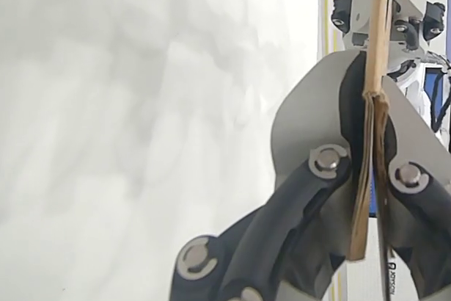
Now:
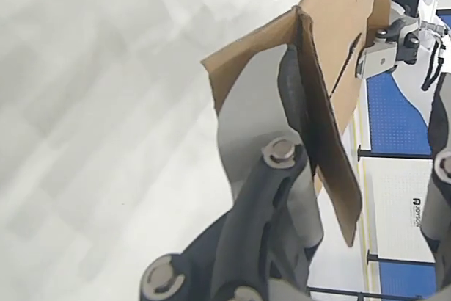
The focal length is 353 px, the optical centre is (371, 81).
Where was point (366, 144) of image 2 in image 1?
hidden
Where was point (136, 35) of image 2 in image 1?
[106, 89]
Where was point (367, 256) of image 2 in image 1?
out of view
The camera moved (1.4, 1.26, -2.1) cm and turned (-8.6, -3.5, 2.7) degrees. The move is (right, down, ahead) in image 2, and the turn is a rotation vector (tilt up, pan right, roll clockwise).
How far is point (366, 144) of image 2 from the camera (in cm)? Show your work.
Same point in image 1: hidden, so can't triangulate
Estimated depth ≈ 341.3 cm
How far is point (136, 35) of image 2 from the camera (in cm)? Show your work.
Same point in image 1: (106, 89)
Lens distortion: too large to triangulate
Estimated depth ≈ 24.8 cm
